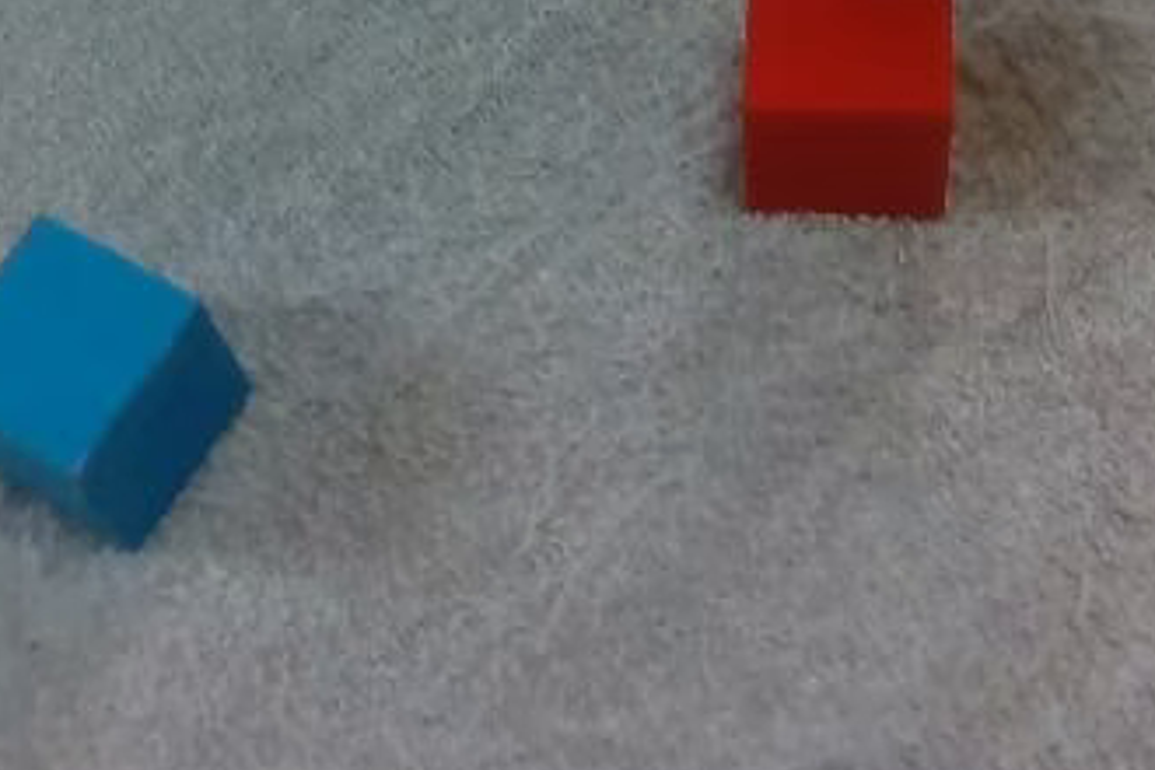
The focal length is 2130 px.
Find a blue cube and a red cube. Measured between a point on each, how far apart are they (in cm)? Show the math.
Blue cube: pixel (85, 379), depth ≈ 28.8 cm
Red cube: pixel (848, 78), depth ≈ 29.4 cm
Gap across the image ≈ 11.1 cm
Depth gap = 29.4 − 28.8 = 0.6 cm
Total distance = √(gap across the image² + depth gap²) = √(11.1² + 0.6²) = 11.1 cm
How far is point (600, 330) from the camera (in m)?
0.32
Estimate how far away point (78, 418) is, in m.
0.28
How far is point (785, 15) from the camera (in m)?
0.30
